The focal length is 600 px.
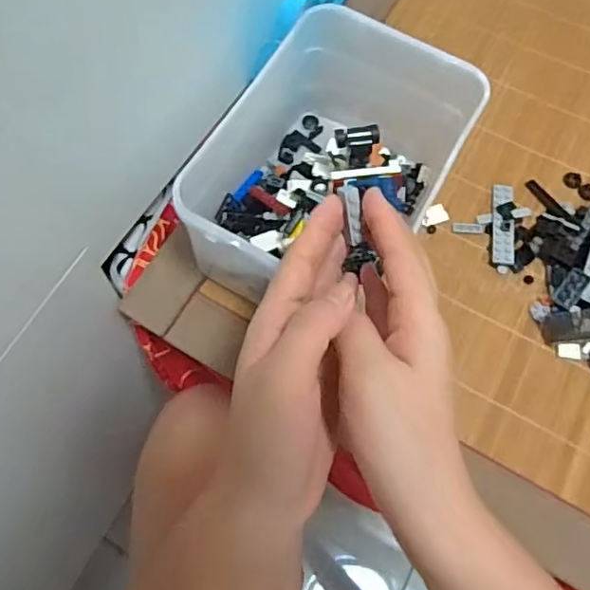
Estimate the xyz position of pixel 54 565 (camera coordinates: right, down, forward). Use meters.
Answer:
(-0.225, 0.250, 0.564)

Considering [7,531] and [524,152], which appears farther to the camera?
[524,152]

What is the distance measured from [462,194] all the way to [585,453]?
0.724ft

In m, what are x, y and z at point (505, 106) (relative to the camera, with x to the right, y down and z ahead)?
(0.195, -0.177, 0.557)

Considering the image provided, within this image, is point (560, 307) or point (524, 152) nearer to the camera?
point (560, 307)

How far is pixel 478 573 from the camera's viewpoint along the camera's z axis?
0.263 metres

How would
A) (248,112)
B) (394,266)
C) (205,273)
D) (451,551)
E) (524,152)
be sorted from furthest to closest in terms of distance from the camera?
(524,152) > (205,273) > (248,112) > (394,266) > (451,551)

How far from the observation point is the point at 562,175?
534 millimetres

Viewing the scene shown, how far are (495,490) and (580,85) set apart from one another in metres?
0.388

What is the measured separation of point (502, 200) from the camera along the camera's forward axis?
519 mm

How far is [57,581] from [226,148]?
443 millimetres

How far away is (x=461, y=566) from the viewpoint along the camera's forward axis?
26.3 centimetres

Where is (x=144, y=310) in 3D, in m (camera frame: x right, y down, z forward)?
(-0.117, 0.011, 0.458)

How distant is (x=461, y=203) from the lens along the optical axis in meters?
0.517

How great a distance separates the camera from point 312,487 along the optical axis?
0.956ft

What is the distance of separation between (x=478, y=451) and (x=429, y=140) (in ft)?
0.829

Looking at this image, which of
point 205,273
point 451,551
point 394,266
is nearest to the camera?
point 451,551

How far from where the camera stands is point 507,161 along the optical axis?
0.537 meters

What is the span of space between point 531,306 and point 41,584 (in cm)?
49.8

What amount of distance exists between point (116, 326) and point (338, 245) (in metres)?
0.240

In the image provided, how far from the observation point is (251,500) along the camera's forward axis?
27.5 cm

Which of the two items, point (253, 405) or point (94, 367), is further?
point (94, 367)

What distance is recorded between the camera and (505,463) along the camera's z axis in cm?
44.3
